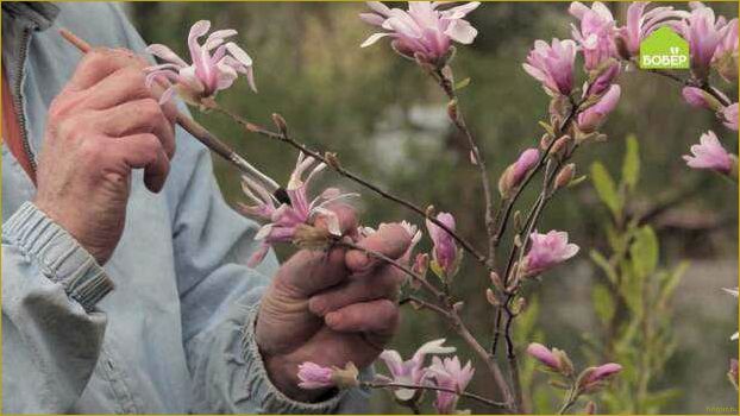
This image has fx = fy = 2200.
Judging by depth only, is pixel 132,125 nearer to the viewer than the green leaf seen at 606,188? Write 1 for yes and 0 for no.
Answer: 1
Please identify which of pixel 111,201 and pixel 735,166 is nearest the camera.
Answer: Pixel 735,166.
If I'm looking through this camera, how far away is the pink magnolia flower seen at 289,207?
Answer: Roughly 129 cm.
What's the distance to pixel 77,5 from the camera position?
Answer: Roughly 190 cm.
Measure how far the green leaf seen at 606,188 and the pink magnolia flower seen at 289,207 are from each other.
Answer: Roughly 74 cm.
